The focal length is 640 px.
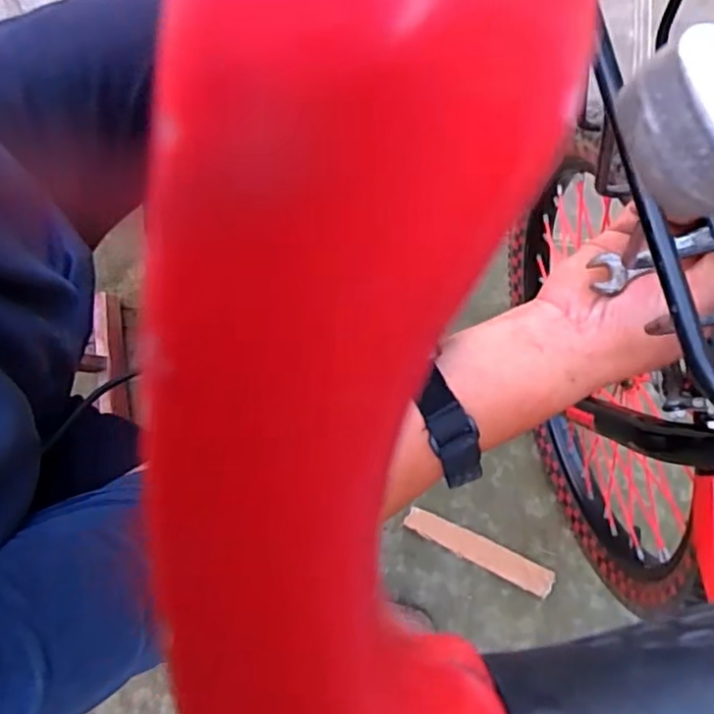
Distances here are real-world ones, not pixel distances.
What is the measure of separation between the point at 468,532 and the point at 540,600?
0.122 m

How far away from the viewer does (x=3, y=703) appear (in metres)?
0.216

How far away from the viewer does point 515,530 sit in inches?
33.38

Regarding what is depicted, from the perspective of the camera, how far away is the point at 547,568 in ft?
2.715

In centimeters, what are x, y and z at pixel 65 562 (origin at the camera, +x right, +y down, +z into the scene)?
(-11.6, 8.2, 25.2)

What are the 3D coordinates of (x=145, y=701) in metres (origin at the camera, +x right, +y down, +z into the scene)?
(-0.253, 0.414, 0.759)

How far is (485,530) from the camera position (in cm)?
84.9

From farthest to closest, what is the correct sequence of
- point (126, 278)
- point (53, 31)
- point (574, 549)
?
point (126, 278) > point (574, 549) > point (53, 31)

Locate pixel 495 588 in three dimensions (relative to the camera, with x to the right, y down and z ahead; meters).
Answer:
(0.181, 0.303, 0.830)

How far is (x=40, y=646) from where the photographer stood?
8.64 inches

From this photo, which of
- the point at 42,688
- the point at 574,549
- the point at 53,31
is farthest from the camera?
the point at 574,549

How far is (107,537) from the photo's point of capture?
0.272m

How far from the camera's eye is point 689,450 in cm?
40.0

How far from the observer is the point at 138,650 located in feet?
0.858

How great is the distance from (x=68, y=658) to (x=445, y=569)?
669mm

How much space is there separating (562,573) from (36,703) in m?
0.733

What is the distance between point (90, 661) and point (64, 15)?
0.474m

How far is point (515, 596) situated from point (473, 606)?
0.056 m

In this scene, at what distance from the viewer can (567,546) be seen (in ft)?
2.735

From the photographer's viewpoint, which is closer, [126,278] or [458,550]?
[458,550]

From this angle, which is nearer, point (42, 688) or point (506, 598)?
point (42, 688)

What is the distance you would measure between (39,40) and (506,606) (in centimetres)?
79.0

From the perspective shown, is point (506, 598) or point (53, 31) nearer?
point (53, 31)
